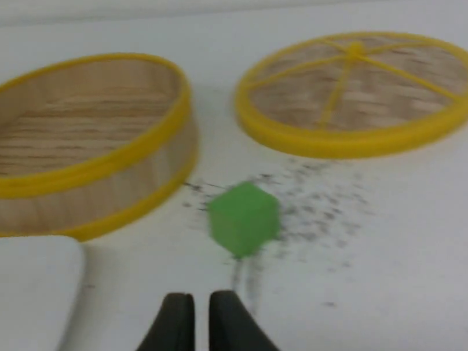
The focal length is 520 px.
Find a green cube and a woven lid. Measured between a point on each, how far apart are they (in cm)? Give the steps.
Green cube: at (245, 208), depth ≈ 34.8 cm
Woven lid: at (361, 94), depth ≈ 44.6 cm
Offset across the image ≈ 14.5 cm
Depth offset = 44.6 - 34.8 = 9.8 cm
Distance = sqrt(offset across the image^2 + depth offset^2) = sqrt(14.5^2 + 9.8^2) = 17.5 cm
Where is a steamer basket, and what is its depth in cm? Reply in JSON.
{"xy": [67, 150], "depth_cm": 47.4}
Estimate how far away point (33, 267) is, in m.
0.377
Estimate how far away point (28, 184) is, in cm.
37.4
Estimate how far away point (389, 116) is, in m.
0.424
